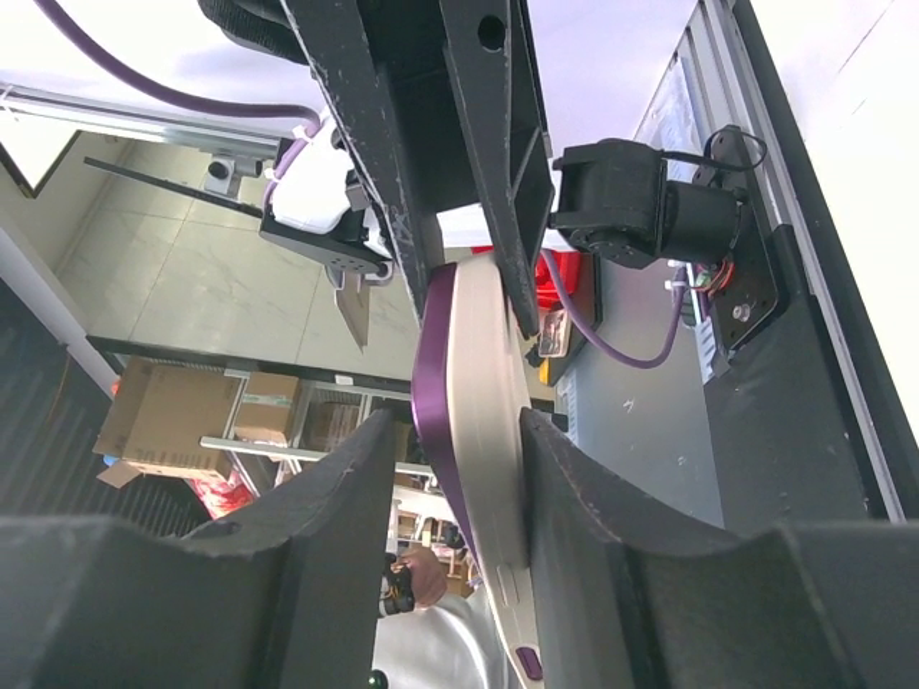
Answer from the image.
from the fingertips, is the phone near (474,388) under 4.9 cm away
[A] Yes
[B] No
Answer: [A] Yes
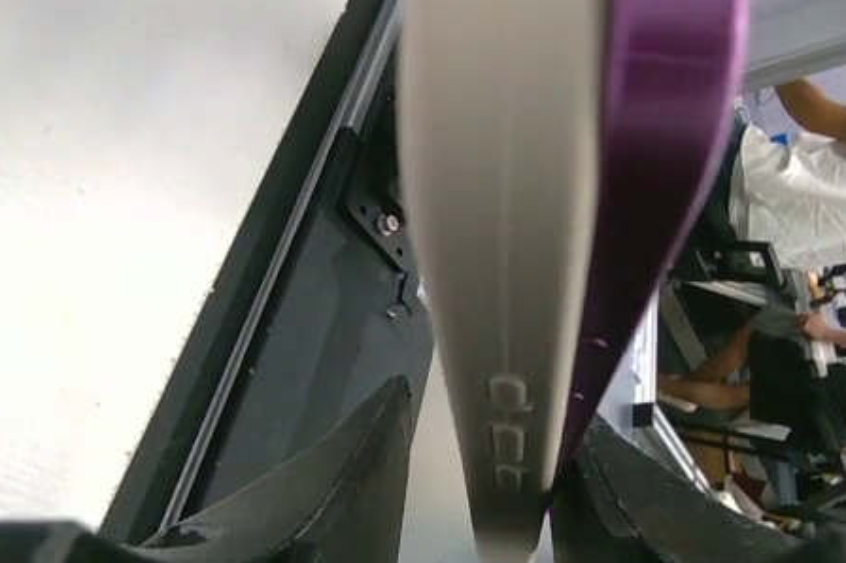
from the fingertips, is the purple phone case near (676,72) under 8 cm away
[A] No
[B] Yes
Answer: [A] No
